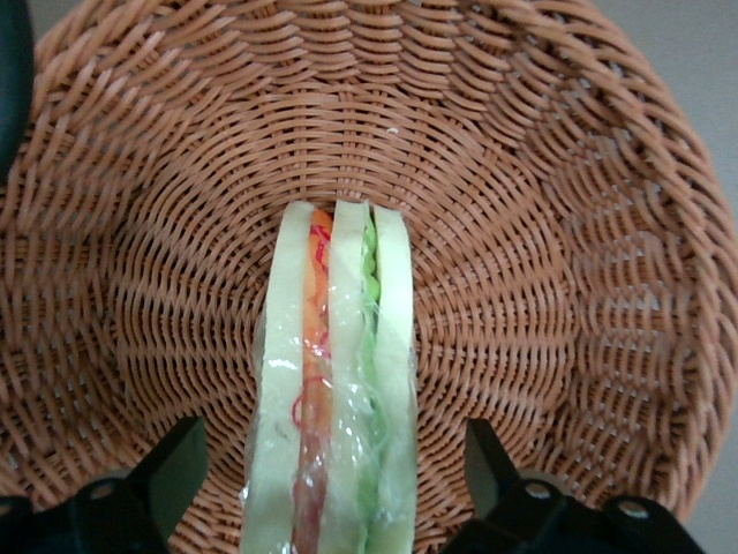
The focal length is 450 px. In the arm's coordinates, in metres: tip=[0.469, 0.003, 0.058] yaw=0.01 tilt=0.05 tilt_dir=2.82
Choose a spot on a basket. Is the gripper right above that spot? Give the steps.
Basket: at (554, 231)
Where the gripper would land: (338, 426)
Gap right in the picture ≈ 0.090 m
Gap up in the picture ≈ 0.068 m
Picture right, in the arm's axes = (cos(yaw), sin(yaw)) = (cos(0.01), sin(0.01)) = (1.000, 0.010)
Picture up, in the arm's axes = (-sin(yaw), cos(yaw)) = (-0.010, 1.000)
Move = gap right × picture right + gap up × picture up = 0.090 × (1.000, 0.010) + 0.068 × (-0.010, 1.000) = (0.089, 0.069) m
New position = tip + move = (0.469, 0.003) + (0.089, 0.069) = (0.558, 0.072) m
Distance to move = √(0.089² + 0.069²) = 0.113 m
Lined up (within 0.02 m)? 0.113 ≥ 0.02, so no
